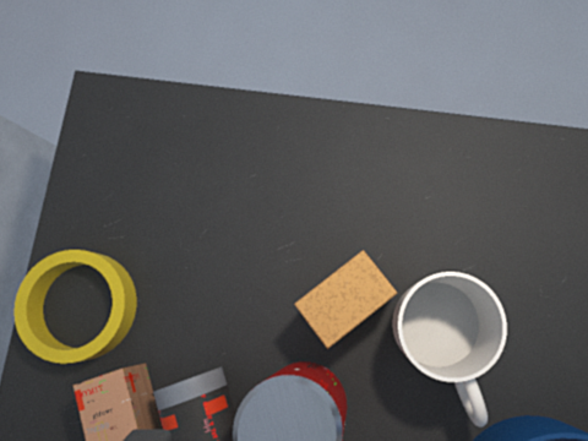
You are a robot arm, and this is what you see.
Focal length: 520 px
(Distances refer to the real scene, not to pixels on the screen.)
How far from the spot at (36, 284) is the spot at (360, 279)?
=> 0.291m
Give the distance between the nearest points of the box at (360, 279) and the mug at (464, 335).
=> 0.007m
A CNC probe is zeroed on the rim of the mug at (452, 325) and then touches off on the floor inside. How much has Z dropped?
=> 0.077m
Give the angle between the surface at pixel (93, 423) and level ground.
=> 0°
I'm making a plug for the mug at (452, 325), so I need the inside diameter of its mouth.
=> 0.074m
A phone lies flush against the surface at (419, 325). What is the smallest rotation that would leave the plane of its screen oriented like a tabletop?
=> 0°
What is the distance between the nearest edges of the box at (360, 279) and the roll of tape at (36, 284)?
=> 0.153m
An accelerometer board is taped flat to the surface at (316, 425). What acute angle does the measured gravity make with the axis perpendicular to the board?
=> 0°
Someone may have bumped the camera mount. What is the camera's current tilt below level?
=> 77°
